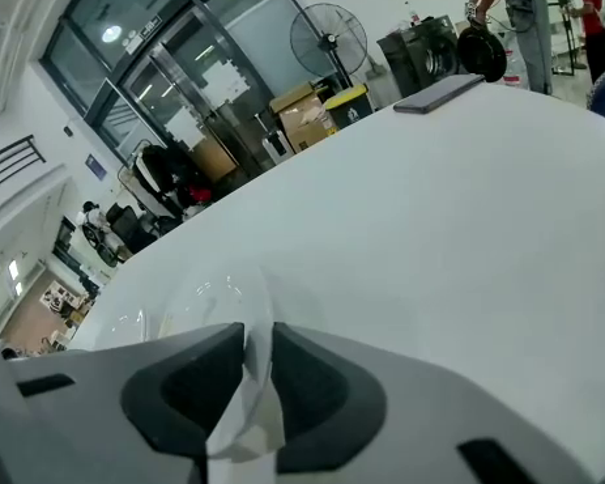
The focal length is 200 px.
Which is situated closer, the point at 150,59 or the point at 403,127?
the point at 403,127

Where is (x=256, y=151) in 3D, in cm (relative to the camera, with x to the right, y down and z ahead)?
(-63.9, -134.0, 266.2)

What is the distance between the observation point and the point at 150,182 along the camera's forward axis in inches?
81.74

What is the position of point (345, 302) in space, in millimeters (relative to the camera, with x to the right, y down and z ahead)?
(28, 38, 126)

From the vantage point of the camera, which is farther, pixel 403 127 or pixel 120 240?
pixel 120 240

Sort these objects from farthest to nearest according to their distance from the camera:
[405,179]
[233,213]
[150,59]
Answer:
[150,59] > [233,213] > [405,179]

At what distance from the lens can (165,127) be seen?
2188mm

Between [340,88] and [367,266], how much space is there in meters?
3.08

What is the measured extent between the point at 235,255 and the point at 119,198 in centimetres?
385.4

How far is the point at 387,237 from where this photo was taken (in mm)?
145

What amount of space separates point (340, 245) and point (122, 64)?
11.904 feet

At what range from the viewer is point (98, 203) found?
242.9 cm

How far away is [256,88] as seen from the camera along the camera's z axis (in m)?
2.06

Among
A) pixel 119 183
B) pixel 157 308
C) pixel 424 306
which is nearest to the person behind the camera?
pixel 424 306

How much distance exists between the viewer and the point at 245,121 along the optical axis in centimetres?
234.1

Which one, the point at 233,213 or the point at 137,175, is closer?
the point at 233,213

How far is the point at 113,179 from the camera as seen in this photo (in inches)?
87.89

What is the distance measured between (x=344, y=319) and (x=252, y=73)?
286.9 cm

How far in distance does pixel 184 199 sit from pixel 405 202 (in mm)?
3338

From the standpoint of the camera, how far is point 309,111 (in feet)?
5.88

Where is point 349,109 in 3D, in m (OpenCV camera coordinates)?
(0.466, -1.169, 1.572)

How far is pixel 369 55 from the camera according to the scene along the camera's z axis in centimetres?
164.8

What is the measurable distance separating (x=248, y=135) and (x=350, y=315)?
293.5 cm
